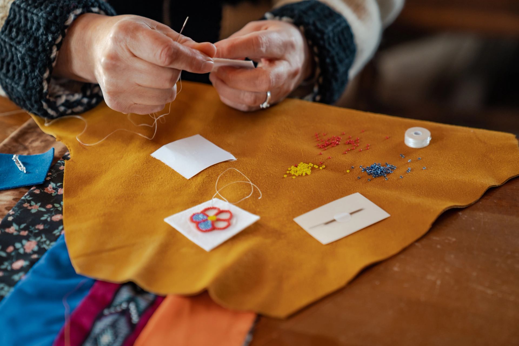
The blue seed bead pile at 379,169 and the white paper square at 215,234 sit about 6.4 inches from each other.
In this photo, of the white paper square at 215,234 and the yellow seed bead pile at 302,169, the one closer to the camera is the white paper square.
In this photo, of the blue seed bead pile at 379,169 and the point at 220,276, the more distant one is the blue seed bead pile at 379,169.
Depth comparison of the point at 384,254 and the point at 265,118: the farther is the point at 265,118.
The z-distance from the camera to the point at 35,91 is 21.6 inches.
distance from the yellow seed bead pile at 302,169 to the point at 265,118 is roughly 4.0 inches
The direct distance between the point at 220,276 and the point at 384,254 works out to 4.8 inches.
